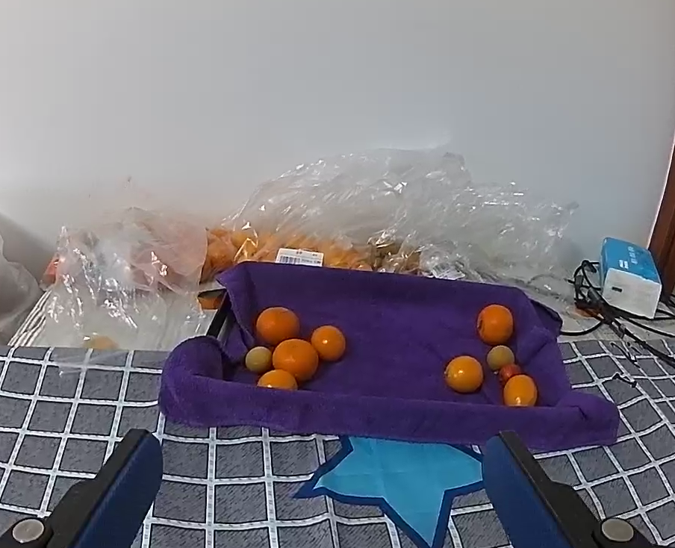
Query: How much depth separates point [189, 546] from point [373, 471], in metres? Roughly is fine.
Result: I'd say 0.07 meters.
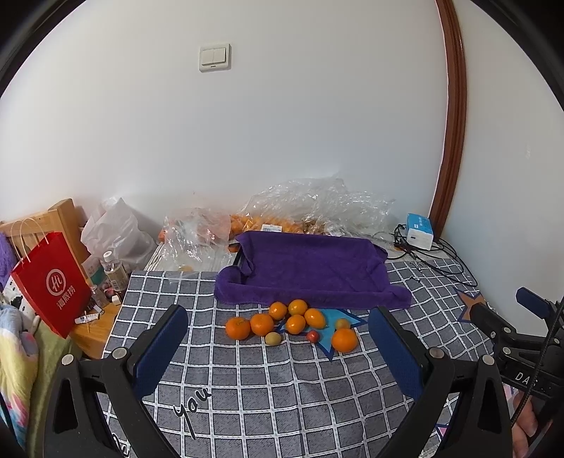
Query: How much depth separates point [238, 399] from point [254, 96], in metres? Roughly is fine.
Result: I'd say 0.25 meters.
